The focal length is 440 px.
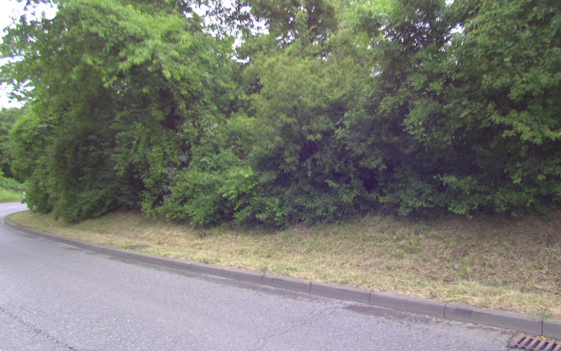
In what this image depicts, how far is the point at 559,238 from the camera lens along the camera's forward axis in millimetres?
6255

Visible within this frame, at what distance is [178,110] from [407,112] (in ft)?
24.5

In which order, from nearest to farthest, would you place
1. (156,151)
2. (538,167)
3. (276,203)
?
(538,167) < (276,203) < (156,151)

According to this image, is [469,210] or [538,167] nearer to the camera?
[538,167]

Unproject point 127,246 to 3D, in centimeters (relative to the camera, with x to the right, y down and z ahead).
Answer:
(-389, 177, 1145)

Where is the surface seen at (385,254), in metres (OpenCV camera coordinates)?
(1.82, 1.33, 7.54)

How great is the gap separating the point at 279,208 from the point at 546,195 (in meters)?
5.26

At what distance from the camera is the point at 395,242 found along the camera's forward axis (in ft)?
25.5

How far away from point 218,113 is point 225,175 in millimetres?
3694

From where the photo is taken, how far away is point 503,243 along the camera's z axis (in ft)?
21.8

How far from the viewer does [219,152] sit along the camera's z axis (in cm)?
1308

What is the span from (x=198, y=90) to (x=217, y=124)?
3.87 feet

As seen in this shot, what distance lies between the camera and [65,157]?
18.4m

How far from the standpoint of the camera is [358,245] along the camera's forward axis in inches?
321

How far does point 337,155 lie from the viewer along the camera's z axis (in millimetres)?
9009

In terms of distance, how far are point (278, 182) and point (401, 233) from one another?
12.0 feet

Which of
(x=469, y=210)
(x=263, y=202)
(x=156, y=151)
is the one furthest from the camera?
(x=156, y=151)

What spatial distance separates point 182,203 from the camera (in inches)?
521

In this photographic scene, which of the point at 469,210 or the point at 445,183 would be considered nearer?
the point at 469,210

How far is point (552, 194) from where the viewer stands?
6.90 metres

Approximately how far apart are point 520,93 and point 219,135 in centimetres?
883

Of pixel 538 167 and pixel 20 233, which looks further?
pixel 20 233

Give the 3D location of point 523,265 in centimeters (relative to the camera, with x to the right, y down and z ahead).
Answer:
(342, 122, 605)
